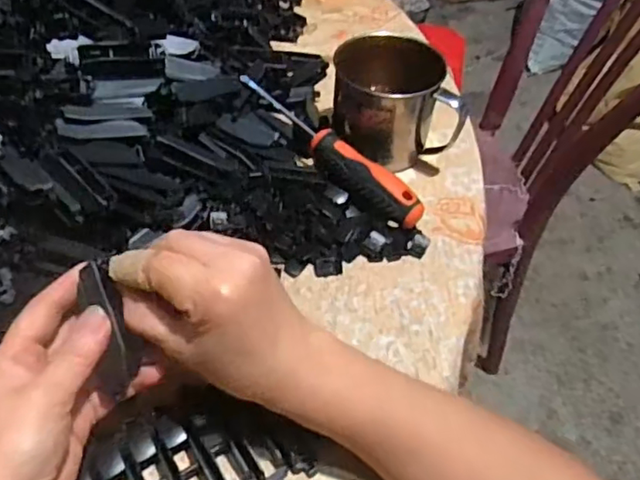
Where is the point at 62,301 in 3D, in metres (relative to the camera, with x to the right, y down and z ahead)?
(-0.139, 0.032, 0.321)

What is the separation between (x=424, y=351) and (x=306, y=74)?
306 millimetres

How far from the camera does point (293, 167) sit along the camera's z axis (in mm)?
500

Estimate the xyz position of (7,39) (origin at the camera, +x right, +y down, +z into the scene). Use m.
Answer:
(-0.234, -0.151, 0.425)

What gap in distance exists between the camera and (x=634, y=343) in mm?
1259

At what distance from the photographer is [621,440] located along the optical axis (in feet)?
3.867

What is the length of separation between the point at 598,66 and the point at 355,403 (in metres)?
0.676

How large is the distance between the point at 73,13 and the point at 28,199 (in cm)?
15.2

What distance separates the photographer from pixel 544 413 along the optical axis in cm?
119.5

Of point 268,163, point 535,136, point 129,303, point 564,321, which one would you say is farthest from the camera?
point 564,321

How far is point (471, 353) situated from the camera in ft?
3.997

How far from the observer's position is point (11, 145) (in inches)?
16.42

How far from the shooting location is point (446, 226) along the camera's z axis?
49.5cm

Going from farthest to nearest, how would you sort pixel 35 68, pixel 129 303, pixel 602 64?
pixel 602 64, pixel 35 68, pixel 129 303

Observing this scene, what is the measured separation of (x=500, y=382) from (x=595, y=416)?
0.597 ft

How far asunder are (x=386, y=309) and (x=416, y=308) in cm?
2.2

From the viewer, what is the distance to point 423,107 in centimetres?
49.2

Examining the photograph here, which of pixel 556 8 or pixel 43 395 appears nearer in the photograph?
pixel 43 395

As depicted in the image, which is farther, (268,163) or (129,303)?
(268,163)

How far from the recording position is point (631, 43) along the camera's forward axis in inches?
29.07

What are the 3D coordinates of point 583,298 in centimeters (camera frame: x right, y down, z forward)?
(55.7, 11.9, 130.3)

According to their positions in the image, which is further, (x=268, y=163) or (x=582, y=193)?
(x=582, y=193)

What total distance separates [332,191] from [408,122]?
0.088 metres
